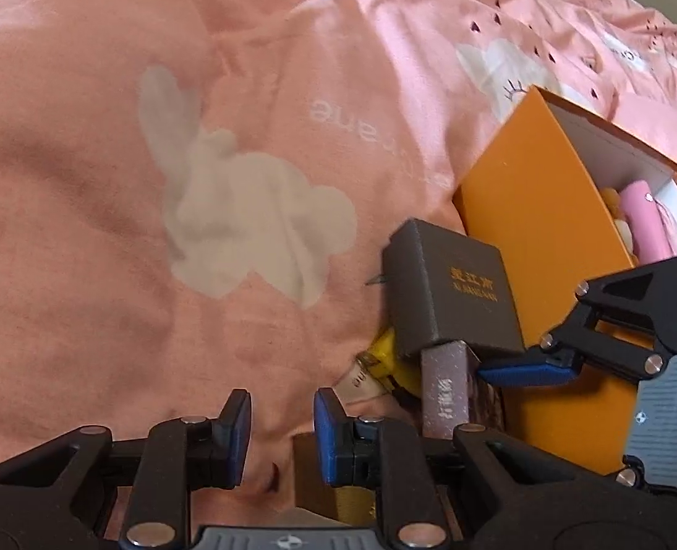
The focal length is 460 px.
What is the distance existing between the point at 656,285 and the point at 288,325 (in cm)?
16.4

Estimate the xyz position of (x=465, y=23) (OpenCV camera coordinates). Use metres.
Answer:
(0.136, -0.257, 0.412)

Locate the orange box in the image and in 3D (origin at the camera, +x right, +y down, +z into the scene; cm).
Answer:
(535,223), at (11.6, -3.1, 25.3)

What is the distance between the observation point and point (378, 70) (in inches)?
13.20

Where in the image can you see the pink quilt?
(40,187)

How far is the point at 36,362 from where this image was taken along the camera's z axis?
0.097 m

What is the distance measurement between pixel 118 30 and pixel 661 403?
251 millimetres

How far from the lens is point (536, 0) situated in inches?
22.17

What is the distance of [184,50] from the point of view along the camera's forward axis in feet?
0.703

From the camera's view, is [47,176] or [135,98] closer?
[47,176]

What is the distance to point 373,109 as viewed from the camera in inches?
12.17

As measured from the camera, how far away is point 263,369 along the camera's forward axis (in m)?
0.204

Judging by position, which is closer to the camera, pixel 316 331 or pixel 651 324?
pixel 651 324

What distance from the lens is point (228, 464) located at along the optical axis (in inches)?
3.88

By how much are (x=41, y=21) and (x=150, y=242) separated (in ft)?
0.329

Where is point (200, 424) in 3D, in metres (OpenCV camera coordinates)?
(-0.033, 0.036, 0.104)

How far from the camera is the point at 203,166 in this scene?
0.230 meters

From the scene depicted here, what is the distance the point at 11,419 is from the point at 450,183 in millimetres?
305

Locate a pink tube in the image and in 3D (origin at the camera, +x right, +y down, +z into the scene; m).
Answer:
(645,218), at (0.255, -0.048, 0.318)

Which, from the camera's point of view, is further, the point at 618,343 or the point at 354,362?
the point at 354,362

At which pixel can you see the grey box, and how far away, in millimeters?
(466, 298), 240 millimeters
